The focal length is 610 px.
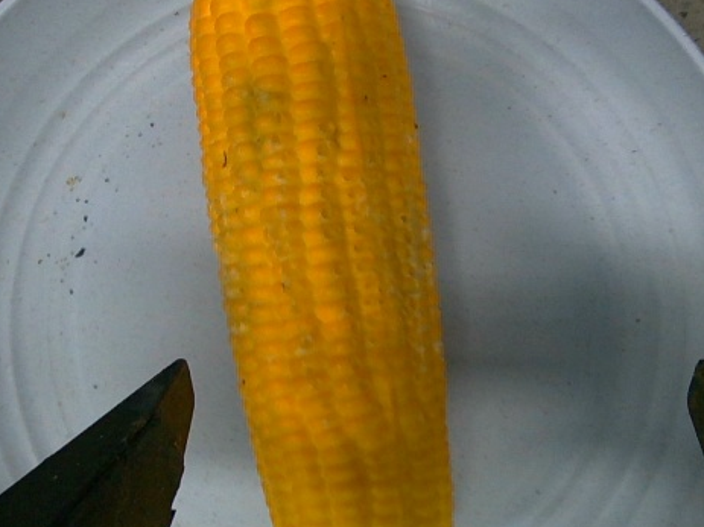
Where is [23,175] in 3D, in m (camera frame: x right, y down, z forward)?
(-0.088, -0.024, 0.164)

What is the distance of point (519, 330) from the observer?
164 millimetres

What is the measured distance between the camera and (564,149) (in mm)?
164

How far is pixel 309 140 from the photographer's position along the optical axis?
122 mm

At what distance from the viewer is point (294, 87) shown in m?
0.123

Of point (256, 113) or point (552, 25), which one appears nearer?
point (256, 113)

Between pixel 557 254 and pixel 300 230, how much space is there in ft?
0.259

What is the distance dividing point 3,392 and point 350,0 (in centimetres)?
13.4

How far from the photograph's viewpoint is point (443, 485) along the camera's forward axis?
13.0 centimetres

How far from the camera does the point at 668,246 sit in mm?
157

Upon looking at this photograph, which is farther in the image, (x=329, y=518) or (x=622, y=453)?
(x=622, y=453)

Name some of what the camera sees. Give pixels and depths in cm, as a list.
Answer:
- corn [320,263]: 12.1 cm

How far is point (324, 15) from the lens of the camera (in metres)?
0.125

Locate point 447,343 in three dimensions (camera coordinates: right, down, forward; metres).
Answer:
(0.026, 0.022, 0.165)

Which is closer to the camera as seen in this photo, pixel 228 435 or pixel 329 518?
pixel 329 518

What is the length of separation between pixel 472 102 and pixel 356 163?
0.059 metres

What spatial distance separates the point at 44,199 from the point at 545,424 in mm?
148

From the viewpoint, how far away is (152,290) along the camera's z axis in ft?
0.549
